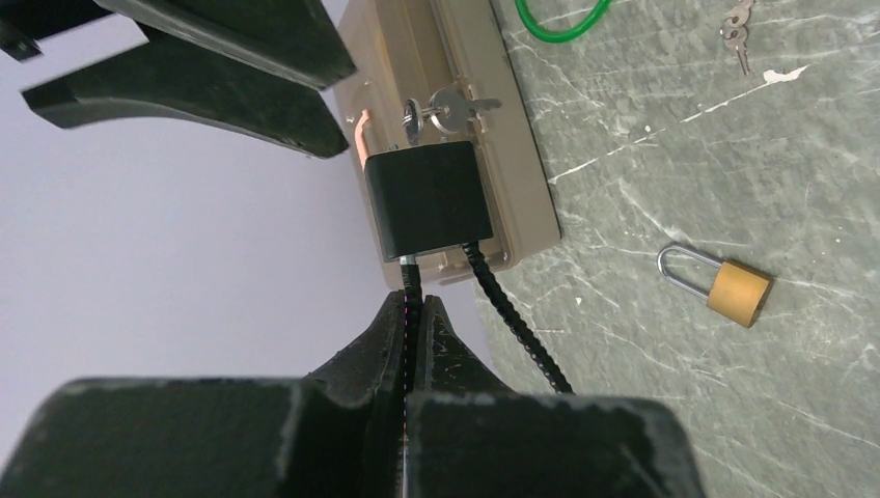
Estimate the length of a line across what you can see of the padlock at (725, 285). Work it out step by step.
Physical size ~ 11.5 cm
Endpoints: (659, 252), (763, 304)
Size in pixels = sqrt((763 - 659)**2 + (304 - 252)**2) = 116 px
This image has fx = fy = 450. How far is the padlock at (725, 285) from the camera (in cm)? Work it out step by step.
Distance from the camera = focal length * physical size / size in pixels = 450 * 11.5 / 116 = 44.6 cm
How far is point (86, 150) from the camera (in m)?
0.64
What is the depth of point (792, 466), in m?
0.45
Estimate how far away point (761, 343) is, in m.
0.45
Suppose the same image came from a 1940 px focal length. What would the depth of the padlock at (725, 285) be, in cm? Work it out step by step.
Distance from the camera = focal length * physical size / size in pixels = 1940 * 11.5 / 116 = 192.3 cm
